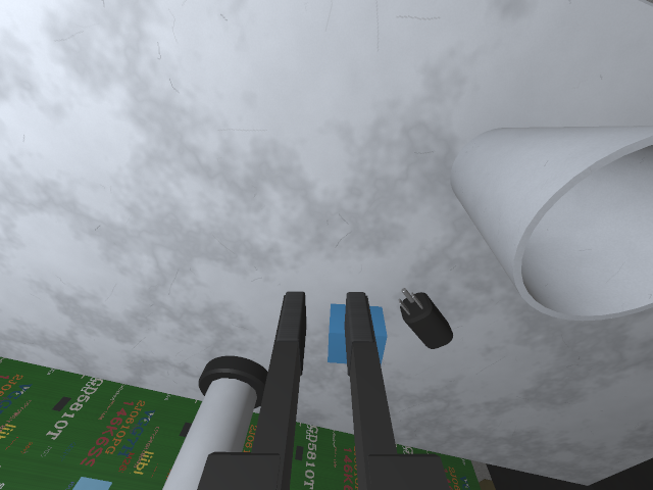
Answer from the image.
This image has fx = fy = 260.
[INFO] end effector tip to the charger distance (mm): 135
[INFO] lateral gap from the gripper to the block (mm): right: 12
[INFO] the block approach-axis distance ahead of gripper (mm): 64
